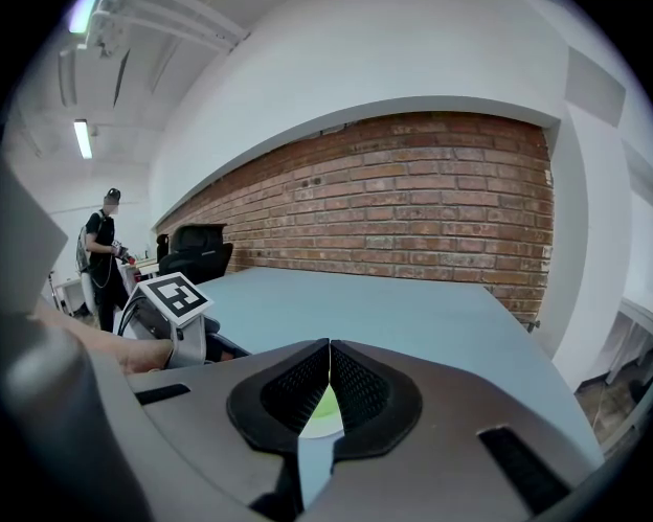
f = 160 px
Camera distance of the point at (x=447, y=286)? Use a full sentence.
From the lens, the point at (x=447, y=286) is about 18.9 in away.
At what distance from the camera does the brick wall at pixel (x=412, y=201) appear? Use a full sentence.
The z-distance from the camera to the brick wall at pixel (x=412, y=201) is 20.9 in.
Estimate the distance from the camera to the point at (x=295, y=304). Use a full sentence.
The image puts the point at (x=295, y=304) at a depth of 17.9 in.
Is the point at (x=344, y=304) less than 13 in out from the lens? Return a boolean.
False
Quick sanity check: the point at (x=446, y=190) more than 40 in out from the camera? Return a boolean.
False
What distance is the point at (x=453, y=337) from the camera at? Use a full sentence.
The image puts the point at (x=453, y=337) at a depth of 9.8 in.
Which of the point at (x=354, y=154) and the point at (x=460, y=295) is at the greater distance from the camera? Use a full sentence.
Between the point at (x=354, y=154) and the point at (x=460, y=295), the object deeper in the scene is the point at (x=354, y=154).
